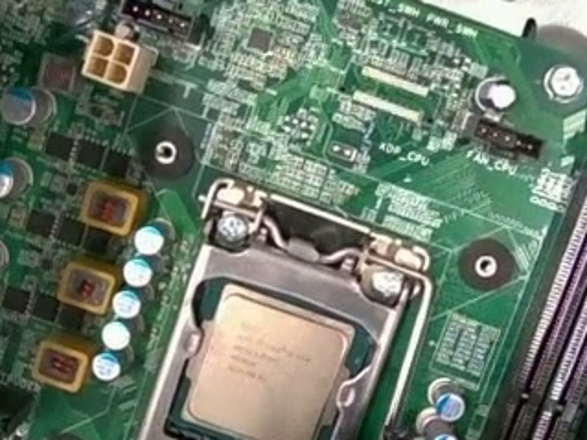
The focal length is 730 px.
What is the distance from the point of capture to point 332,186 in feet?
0.529

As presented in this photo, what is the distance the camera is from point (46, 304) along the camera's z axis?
16.8cm

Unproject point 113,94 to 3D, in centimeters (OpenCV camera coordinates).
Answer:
(-4.0, -2.8, 16.2)

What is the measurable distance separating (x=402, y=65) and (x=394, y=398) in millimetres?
74

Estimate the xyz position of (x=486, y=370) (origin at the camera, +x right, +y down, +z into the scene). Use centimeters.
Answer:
(4.4, 3.4, 16.4)

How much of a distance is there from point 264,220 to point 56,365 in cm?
5.6

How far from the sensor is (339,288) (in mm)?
158

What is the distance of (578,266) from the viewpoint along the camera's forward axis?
6.13 inches

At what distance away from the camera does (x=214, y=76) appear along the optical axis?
0.526 ft

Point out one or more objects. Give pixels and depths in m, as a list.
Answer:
- cpu (264,369): 0.160 m
- motherboard (299,54): 0.158 m

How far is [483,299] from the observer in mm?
162

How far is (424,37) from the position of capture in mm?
156

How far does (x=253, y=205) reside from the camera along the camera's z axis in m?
0.161

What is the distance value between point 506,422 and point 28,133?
124 mm

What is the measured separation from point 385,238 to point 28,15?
0.302 ft
